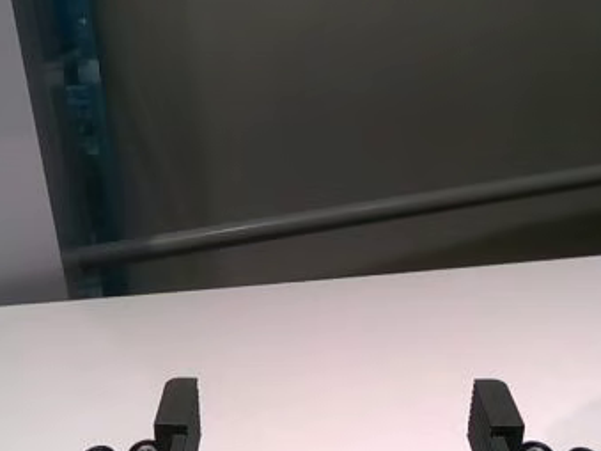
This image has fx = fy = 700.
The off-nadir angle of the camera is 70°.
